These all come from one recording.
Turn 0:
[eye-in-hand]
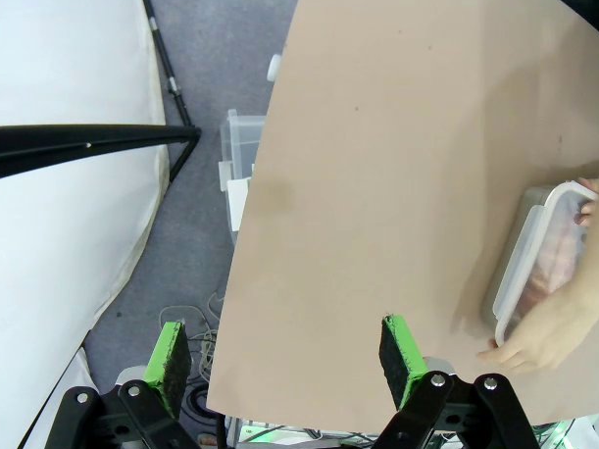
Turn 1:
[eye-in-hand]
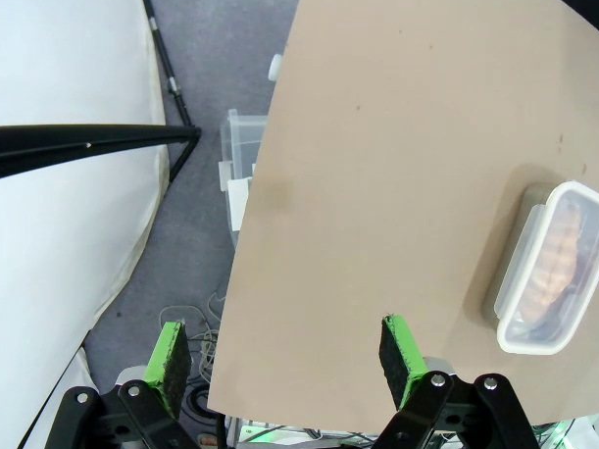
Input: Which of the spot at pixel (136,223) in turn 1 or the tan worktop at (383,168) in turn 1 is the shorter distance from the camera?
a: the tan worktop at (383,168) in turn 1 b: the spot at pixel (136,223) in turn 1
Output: a
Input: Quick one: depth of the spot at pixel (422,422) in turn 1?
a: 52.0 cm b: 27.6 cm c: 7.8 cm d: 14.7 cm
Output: c
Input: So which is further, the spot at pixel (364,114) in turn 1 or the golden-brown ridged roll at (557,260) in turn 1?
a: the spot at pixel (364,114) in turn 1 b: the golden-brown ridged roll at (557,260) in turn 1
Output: b
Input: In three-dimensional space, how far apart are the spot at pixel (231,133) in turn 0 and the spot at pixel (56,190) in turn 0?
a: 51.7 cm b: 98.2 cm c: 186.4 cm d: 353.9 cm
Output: a
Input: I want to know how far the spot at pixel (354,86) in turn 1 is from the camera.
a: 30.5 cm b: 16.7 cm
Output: a
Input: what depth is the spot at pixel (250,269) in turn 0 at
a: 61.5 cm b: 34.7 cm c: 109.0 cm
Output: b
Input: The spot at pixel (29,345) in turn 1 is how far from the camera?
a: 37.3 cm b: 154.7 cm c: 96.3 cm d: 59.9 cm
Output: d
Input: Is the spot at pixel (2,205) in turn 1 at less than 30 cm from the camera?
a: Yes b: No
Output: b
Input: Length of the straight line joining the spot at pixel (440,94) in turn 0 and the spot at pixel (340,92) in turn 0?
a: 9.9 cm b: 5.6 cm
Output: a
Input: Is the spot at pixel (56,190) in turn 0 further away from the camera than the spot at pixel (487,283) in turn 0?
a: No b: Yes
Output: b
